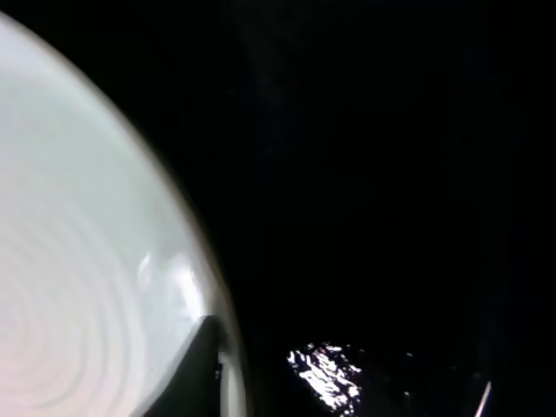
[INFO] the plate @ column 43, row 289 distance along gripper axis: 2.7 centimetres.
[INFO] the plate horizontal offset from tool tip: 5.8 centimetres left.
